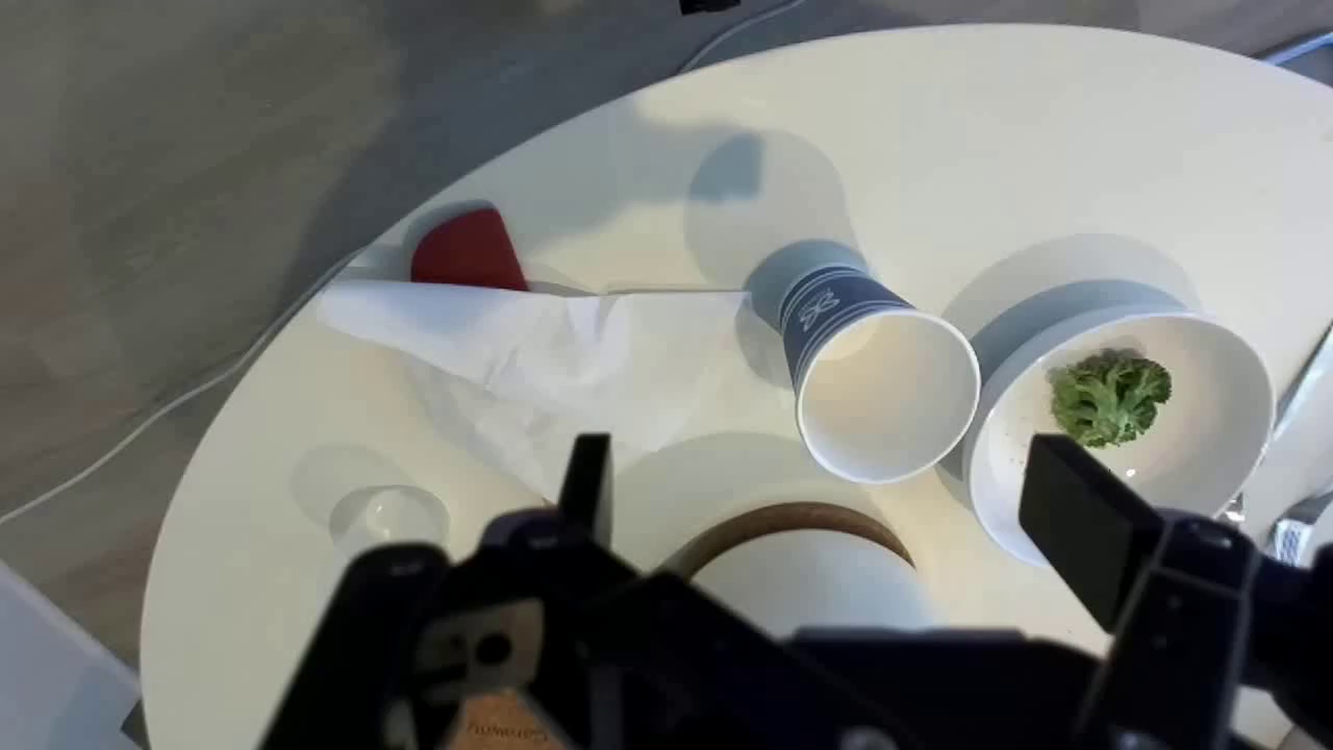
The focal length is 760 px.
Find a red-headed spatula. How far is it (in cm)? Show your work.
Position in the image: (469, 251)
Edges: (417, 240), (514, 248)
Apparent size = √((514 − 417)² + (248 − 240)²) = 97 px
Physical size ≈ 5.0 cm
Distance = focal length × physical size / apparent size = 760 × 5.0 / 97 = 39.2 cm
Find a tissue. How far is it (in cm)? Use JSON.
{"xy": [567, 359], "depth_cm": 45.5}
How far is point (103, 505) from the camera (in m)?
1.34
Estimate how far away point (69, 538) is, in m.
1.37
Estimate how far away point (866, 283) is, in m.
0.39
